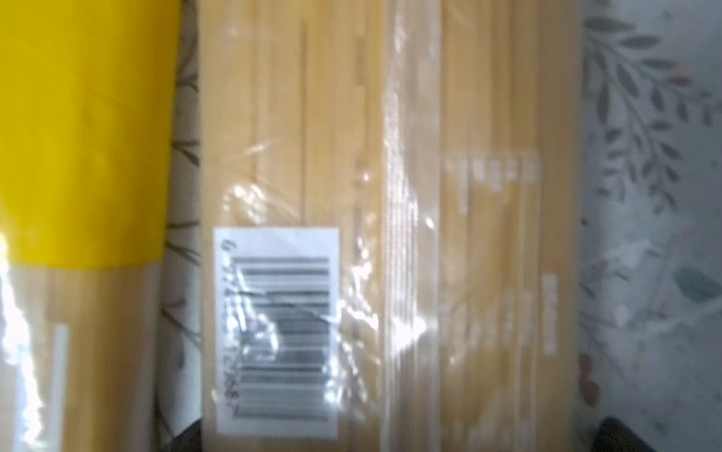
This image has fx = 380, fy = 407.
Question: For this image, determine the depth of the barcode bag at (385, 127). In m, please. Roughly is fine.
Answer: 0.07 m.

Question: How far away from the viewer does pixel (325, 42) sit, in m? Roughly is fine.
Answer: 0.07 m.

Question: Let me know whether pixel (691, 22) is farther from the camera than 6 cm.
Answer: Yes.

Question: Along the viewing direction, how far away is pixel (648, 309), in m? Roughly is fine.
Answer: 0.09 m.

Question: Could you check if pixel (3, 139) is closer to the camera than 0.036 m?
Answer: No.

